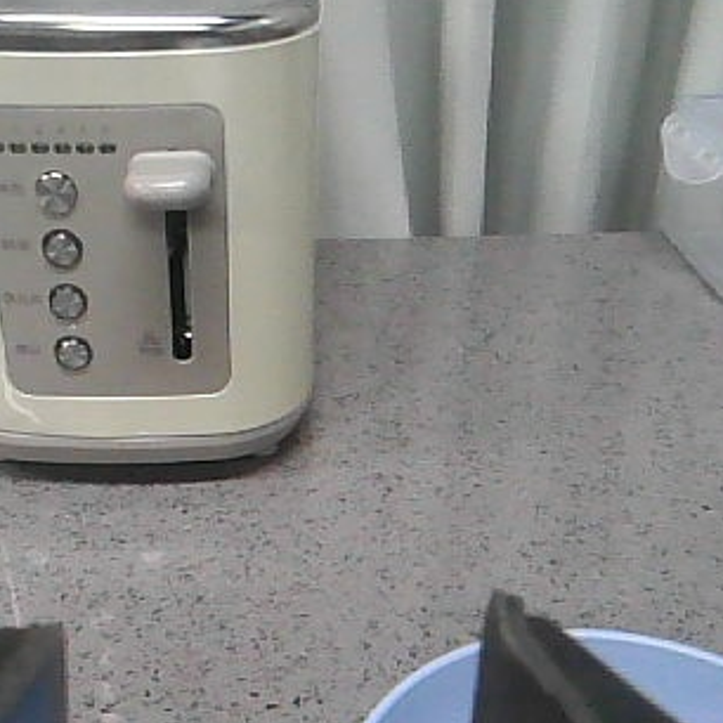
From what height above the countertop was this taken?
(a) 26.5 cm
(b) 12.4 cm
a

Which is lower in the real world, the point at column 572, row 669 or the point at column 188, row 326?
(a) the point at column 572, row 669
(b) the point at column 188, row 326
b

